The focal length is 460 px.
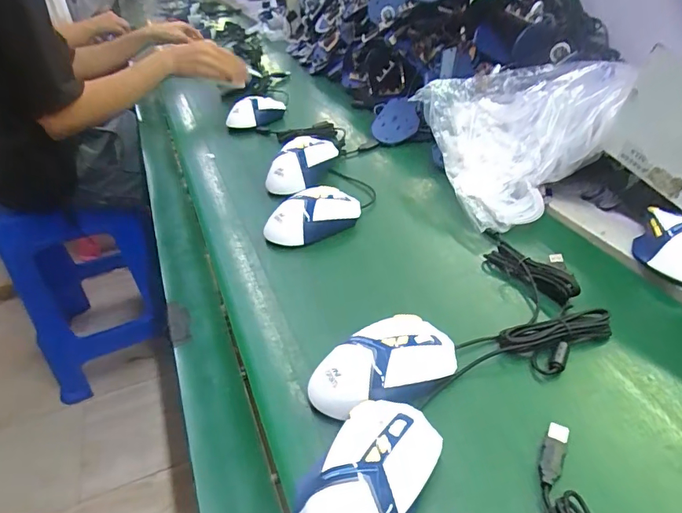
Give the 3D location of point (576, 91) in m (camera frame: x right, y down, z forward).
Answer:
(0.304, -0.212, 0.590)

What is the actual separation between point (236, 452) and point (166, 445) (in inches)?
39.35

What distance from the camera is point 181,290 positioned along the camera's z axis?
0.488 meters

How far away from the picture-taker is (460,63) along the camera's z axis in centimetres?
82.8

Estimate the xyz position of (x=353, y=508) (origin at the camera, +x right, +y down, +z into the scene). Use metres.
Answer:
(0.008, 0.146, 0.265)

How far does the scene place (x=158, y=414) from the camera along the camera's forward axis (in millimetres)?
1271

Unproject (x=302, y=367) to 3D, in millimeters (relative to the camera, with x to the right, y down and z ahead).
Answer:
(-34, 96, 397)

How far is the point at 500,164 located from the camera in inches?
24.24

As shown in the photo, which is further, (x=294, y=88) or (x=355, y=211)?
(x=294, y=88)

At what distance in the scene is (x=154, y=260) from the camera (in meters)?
1.285

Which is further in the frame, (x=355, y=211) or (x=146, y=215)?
(x=146, y=215)

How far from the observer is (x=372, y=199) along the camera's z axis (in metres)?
0.630

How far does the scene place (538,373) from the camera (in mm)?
388

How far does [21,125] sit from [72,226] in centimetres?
26.0

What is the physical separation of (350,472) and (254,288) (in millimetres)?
259

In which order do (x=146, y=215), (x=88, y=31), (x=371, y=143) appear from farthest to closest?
1. (x=88, y=31)
2. (x=146, y=215)
3. (x=371, y=143)

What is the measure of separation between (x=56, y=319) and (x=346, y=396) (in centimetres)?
133.0

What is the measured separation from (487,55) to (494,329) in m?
0.588

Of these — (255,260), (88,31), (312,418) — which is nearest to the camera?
(312,418)

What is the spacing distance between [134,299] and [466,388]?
160.9 cm

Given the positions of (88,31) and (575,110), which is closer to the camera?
(575,110)

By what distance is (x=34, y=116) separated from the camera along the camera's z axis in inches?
37.66

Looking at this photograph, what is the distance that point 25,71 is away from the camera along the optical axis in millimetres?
928
